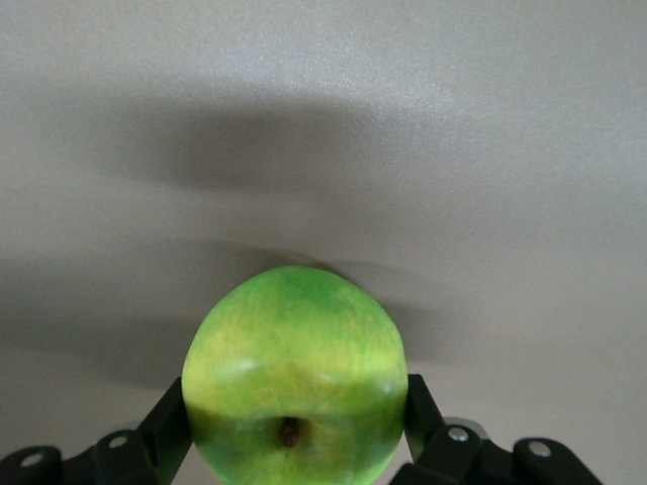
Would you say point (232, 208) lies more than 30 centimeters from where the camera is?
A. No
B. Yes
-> A.
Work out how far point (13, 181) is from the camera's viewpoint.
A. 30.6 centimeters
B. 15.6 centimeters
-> B.
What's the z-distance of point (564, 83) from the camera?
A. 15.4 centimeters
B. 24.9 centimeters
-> A.
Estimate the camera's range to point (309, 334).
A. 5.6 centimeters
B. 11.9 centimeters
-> B.
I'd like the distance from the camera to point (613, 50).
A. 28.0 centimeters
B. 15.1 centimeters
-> B.
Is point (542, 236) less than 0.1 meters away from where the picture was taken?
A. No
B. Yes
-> A.
